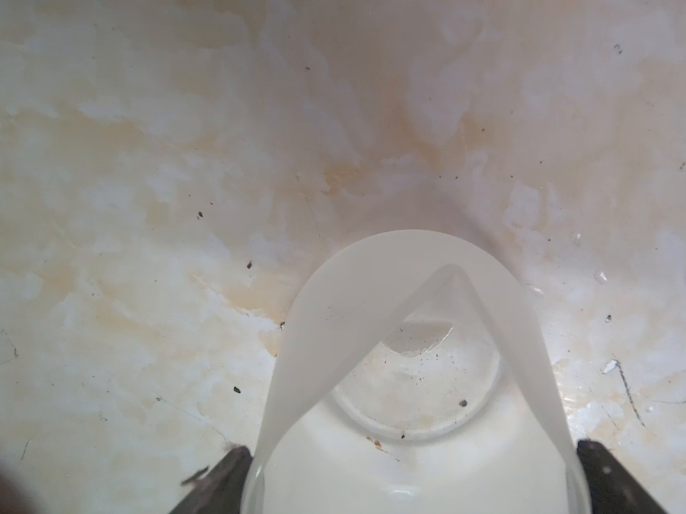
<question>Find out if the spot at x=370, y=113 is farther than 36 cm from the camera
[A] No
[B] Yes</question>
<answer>[A]</answer>
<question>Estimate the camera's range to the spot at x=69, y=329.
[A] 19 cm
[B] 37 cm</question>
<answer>[A]</answer>
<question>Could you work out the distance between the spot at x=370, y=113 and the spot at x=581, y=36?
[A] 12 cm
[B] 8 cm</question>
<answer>[B]</answer>
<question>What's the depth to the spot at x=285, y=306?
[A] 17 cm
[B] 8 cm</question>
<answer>[A]</answer>
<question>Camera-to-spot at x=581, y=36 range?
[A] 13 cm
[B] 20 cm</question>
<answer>[A]</answer>
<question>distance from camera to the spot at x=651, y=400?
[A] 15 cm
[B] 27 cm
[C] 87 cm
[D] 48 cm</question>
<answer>[A]</answer>
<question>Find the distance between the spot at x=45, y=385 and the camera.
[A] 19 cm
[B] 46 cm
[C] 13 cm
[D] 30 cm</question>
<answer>[A]</answer>
